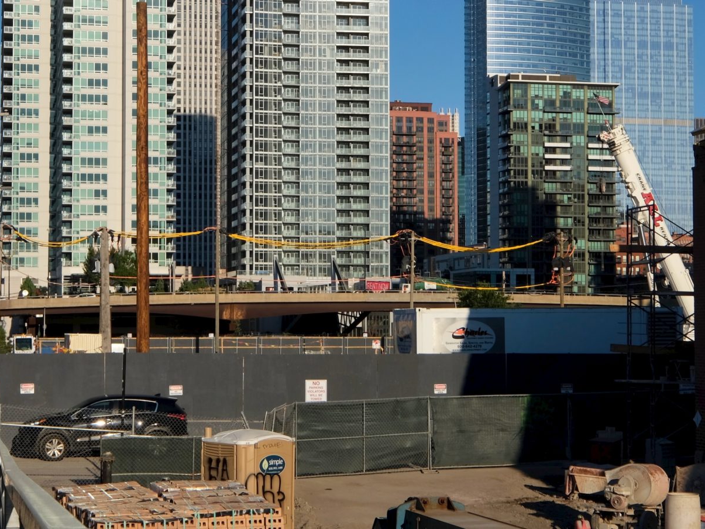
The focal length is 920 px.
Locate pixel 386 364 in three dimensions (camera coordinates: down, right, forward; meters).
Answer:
(3.35, 1.14, 31.00)

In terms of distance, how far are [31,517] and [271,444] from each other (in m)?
9.33

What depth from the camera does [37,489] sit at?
720 cm

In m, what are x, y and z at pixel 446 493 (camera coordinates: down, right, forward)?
(5.16, 2.11, 20.85)

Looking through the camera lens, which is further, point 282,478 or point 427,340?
point 427,340

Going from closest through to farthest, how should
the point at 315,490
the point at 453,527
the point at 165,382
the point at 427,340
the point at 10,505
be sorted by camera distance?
the point at 10,505, the point at 453,527, the point at 315,490, the point at 165,382, the point at 427,340

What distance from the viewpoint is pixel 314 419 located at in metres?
23.3

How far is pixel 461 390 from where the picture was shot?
32.1 metres

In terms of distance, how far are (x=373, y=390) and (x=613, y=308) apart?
39.8 ft

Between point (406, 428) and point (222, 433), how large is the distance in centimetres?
837

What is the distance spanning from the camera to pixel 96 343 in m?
53.3

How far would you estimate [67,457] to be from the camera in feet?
79.8

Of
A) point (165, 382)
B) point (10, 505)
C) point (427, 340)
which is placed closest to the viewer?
point (10, 505)

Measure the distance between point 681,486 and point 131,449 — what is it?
1072 centimetres

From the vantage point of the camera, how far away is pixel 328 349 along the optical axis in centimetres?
6071

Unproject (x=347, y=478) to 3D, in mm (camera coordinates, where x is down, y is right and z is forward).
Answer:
(5336, -132, 22937)

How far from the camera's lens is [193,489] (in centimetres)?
1295

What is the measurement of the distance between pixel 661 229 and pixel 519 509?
23956 millimetres

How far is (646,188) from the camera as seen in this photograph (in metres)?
43.8

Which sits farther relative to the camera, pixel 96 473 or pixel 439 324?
pixel 439 324

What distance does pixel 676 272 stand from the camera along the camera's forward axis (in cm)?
3733

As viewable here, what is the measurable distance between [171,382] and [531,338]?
1429cm

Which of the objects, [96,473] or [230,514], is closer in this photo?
[230,514]
